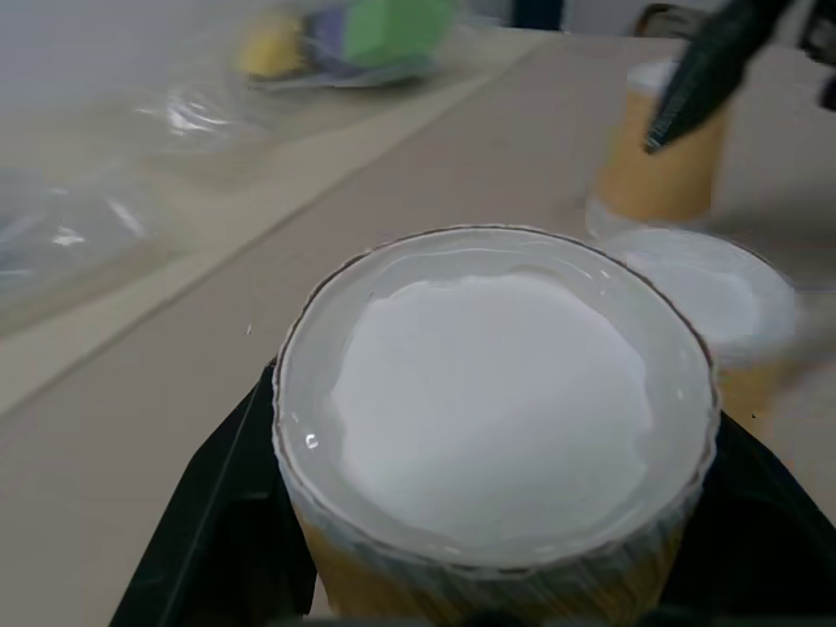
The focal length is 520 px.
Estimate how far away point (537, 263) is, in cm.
7.6
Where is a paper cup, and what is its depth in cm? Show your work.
Location: (494, 427)
Edge pixels: (275, 423), (716, 427)
Span in the image = sqrt((716 - 275)^2 + (427 - 423)^2) = 441 px
Real span ≈ 5.2 cm
Distance = focal length * real span / span in the image = 520 * 5.2 / 441 = 6.1 cm
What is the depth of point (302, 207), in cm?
33.3
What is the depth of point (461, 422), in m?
0.062
